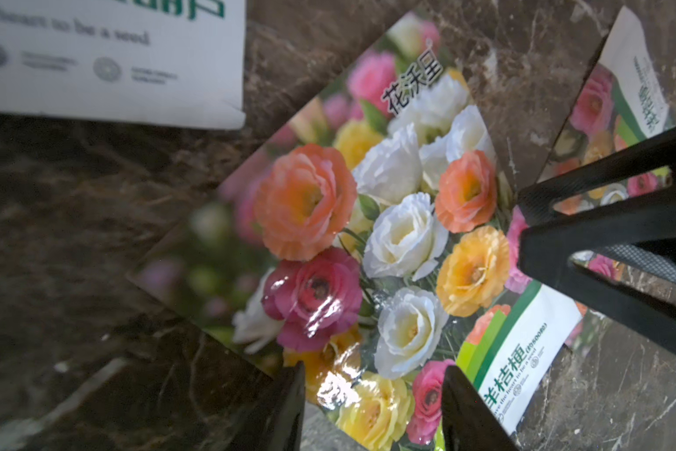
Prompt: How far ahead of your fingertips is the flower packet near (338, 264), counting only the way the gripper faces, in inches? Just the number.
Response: 0.8

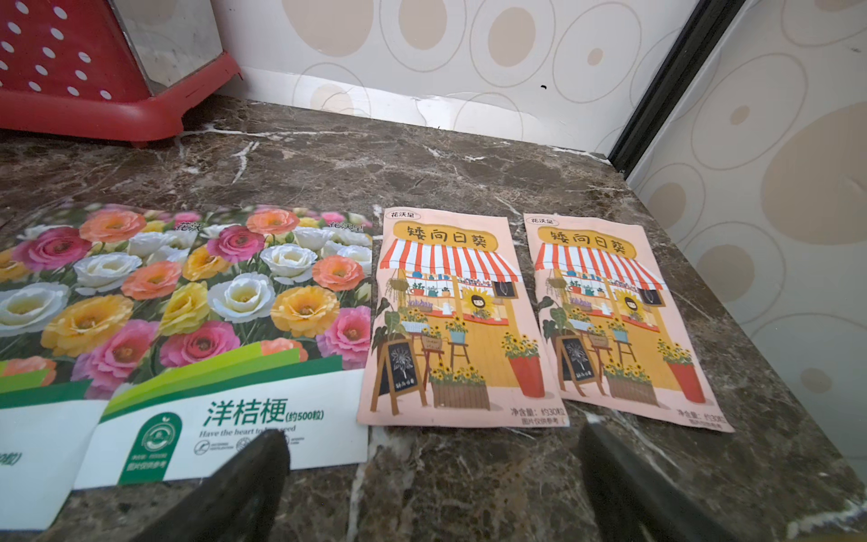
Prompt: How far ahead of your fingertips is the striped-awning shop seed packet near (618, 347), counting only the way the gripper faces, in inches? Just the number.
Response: 4.1

